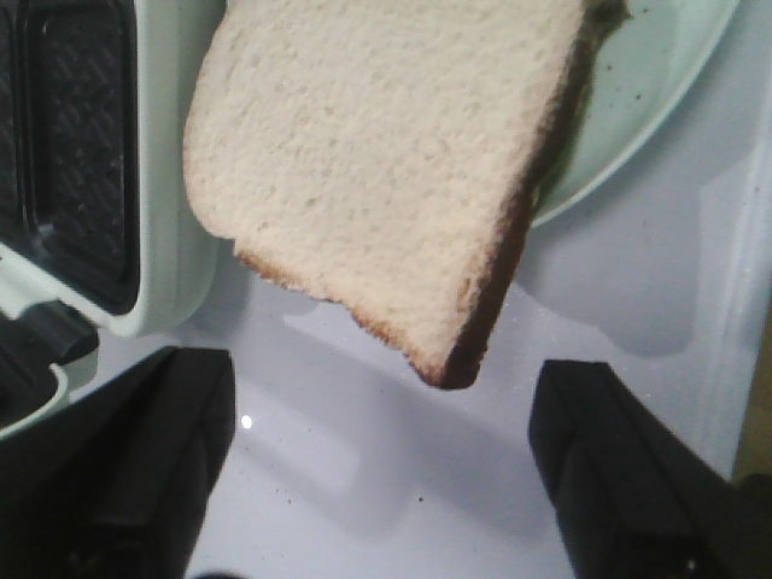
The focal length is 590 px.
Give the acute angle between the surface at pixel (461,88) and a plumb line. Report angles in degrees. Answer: 75°
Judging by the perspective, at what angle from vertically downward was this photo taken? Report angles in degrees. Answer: 43°
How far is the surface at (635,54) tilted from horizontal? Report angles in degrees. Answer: 1°
